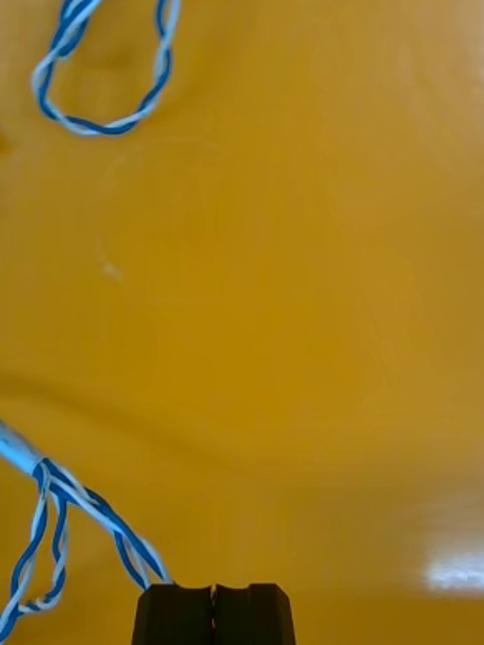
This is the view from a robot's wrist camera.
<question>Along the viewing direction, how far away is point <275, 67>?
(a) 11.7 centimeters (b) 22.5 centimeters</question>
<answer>(a) 11.7 centimeters</answer>
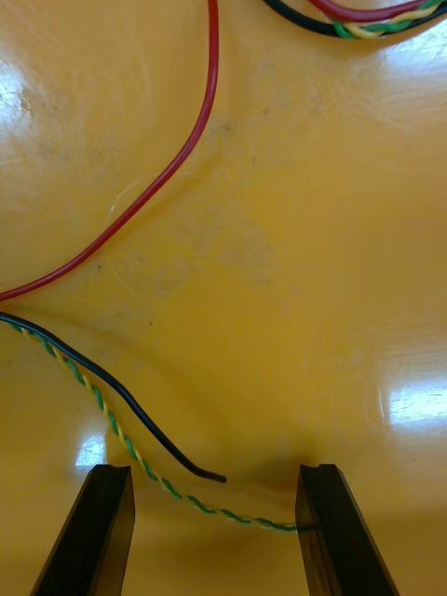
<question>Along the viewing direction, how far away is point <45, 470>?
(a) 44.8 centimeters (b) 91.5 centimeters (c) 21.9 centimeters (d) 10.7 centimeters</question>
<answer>(d) 10.7 centimeters</answer>
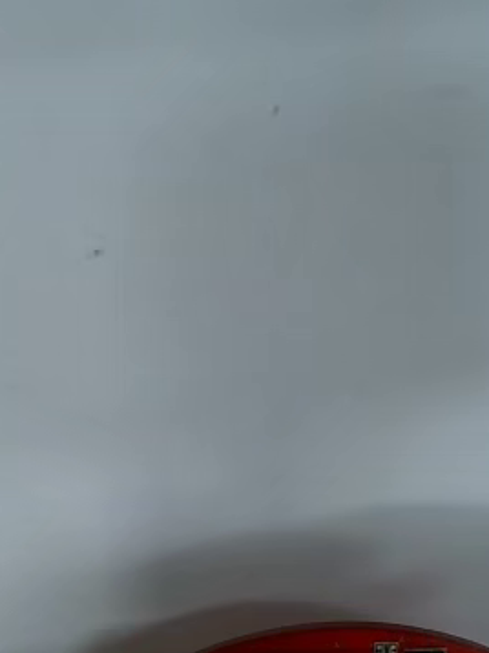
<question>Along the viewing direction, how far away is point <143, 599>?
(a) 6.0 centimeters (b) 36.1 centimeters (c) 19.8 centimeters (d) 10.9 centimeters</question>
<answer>(d) 10.9 centimeters</answer>
